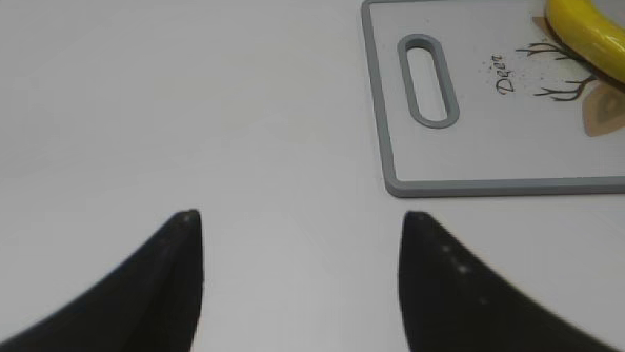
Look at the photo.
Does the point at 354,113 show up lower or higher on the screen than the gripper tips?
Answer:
higher
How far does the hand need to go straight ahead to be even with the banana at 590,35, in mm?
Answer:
329 mm
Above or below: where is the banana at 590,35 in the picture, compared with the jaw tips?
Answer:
above
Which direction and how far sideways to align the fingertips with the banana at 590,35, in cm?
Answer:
24.5 cm right
